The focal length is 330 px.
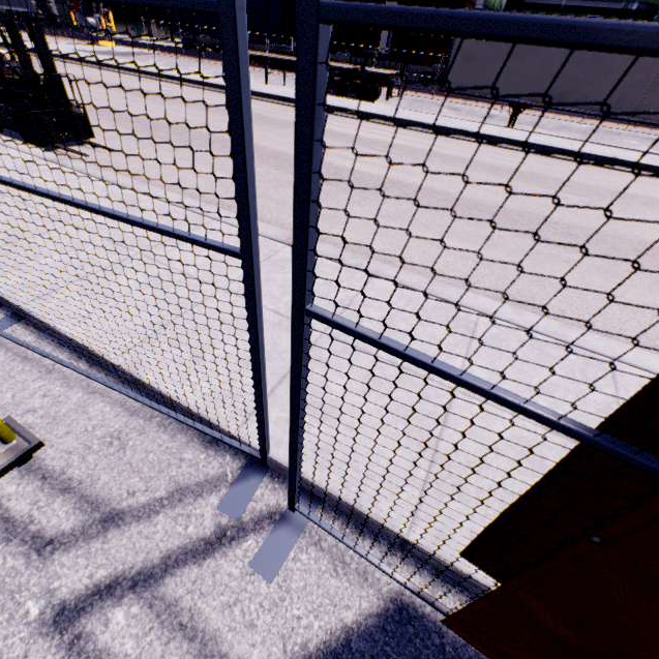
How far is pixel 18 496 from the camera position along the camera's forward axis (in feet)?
6.53

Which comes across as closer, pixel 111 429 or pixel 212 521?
pixel 212 521

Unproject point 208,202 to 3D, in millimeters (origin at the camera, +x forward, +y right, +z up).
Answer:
(5875, -2148, 2260)

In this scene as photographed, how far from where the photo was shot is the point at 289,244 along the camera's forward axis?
4360 millimetres

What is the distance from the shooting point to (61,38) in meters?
32.4

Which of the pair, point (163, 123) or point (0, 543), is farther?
point (163, 123)

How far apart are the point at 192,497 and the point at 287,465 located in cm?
61

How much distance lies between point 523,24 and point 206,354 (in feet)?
9.01

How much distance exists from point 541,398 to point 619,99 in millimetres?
16766

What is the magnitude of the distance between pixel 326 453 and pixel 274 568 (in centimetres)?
69

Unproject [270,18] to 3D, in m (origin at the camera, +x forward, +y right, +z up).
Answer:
(26.35, -4.69, 24.77)

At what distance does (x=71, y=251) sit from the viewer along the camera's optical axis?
149 inches

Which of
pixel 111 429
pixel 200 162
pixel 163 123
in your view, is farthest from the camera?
pixel 163 123

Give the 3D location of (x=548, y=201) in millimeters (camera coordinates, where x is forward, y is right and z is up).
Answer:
(7672, 5075, 2970)

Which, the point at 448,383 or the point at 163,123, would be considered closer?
the point at 448,383

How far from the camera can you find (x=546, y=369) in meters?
3.02

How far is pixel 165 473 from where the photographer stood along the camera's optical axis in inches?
85.3

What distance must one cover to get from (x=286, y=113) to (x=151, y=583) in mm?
15293

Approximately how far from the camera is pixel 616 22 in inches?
16.5

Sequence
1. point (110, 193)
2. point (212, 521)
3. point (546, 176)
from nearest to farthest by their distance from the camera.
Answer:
point (212, 521) → point (110, 193) → point (546, 176)

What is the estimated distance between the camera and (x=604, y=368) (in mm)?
3101

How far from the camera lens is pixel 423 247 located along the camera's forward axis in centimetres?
527

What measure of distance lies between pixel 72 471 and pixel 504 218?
745 cm
